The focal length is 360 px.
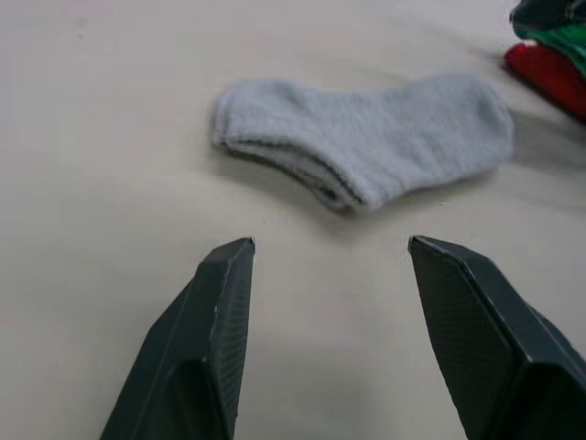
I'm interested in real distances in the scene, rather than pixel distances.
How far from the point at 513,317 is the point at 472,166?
15.1 cm

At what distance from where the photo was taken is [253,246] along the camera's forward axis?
0.090m

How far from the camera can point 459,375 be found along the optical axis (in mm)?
71

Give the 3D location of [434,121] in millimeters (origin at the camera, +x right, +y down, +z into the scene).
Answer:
(83, -57, 211)

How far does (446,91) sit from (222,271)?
214 mm

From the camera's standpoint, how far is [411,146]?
0.186 metres

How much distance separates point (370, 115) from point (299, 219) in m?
0.082

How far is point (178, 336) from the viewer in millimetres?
62

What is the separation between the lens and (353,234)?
0.487ft

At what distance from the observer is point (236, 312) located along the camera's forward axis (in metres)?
0.073

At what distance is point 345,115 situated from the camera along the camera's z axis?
7.34 inches

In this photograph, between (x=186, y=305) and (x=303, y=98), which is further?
(x=303, y=98)

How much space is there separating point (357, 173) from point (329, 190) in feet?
0.047

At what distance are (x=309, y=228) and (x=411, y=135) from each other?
3.53 inches

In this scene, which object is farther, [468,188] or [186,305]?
[468,188]

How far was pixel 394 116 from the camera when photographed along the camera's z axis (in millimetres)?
201

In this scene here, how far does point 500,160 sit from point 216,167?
6.37 inches

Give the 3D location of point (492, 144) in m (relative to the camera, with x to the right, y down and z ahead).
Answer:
(0.119, -0.044, 0.213)

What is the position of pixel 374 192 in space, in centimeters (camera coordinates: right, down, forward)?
(3.3, -1.1, 14.7)

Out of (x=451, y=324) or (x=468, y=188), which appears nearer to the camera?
(x=451, y=324)

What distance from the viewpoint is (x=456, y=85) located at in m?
0.232
